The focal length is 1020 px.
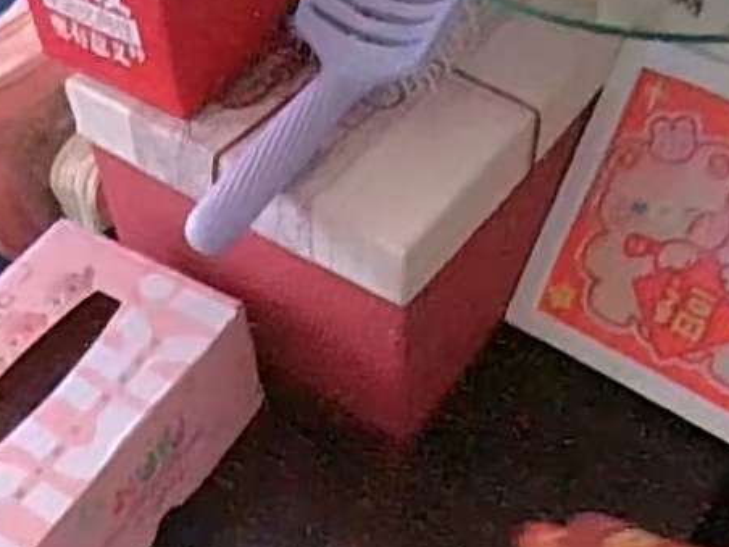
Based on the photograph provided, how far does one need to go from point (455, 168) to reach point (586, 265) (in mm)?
151

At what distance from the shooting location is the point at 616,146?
582 mm

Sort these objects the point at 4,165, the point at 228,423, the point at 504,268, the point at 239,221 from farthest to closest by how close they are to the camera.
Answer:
the point at 4,165, the point at 504,268, the point at 228,423, the point at 239,221

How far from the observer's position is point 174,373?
49.8 cm

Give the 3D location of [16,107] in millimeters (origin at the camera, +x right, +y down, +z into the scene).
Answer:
(-243, -117, 703)

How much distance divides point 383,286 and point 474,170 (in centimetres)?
7.0

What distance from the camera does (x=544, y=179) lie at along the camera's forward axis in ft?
1.959

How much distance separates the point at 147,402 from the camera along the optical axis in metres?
0.488

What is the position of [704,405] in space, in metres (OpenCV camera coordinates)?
(0.186, 0.073, 0.573)

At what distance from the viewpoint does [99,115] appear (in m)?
0.526

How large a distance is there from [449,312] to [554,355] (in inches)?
2.64

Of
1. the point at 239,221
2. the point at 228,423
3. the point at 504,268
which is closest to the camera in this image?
the point at 239,221

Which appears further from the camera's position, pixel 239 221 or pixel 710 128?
pixel 710 128

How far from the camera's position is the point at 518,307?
61.5cm

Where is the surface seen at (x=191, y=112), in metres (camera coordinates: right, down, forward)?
(-0.086, -0.080, 0.502)

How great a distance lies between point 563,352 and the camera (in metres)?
0.609

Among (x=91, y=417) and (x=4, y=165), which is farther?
(x=4, y=165)

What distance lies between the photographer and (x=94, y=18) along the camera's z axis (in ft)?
1.585

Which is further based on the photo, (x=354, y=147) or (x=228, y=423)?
(x=228, y=423)

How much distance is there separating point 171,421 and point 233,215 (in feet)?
0.402

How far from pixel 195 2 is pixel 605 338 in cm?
29.9

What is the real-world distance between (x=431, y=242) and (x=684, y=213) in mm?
182

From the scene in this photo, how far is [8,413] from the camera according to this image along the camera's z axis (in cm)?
48.2
